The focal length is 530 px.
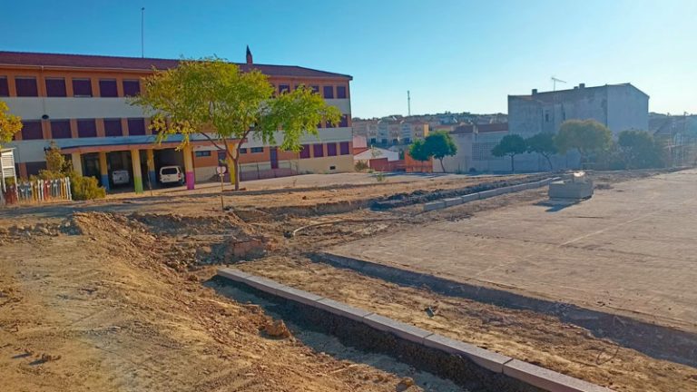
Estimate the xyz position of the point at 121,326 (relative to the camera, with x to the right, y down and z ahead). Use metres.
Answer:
(-2.85, 1.63, 6.61)

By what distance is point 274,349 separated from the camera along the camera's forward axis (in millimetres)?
7070

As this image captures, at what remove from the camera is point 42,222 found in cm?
1269

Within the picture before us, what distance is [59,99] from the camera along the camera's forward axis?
35.5 meters

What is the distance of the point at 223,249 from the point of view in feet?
41.0

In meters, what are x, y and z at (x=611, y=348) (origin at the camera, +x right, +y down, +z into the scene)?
(3.29, 1.91, 6.61)

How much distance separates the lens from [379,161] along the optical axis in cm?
6034

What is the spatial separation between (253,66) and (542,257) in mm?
42210

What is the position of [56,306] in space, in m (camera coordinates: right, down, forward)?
(-4.02, 1.52, 7.27)

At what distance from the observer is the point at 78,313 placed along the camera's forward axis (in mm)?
7016

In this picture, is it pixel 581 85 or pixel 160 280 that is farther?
pixel 581 85

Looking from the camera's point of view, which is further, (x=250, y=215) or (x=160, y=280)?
(x=250, y=215)

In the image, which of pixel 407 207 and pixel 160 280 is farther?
pixel 407 207

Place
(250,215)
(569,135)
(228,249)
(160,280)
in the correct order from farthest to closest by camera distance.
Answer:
(569,135)
(250,215)
(228,249)
(160,280)

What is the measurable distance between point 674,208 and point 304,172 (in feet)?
112

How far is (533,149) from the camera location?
50312 mm

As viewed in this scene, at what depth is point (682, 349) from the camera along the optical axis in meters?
6.43

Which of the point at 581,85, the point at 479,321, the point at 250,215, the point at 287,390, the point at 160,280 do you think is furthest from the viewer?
the point at 581,85

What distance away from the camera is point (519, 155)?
55062 mm

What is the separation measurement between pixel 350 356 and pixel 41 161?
114 feet

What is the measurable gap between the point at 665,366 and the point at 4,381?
23.0ft

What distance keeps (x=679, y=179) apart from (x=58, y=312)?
1111 inches

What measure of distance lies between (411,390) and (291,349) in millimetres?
1932
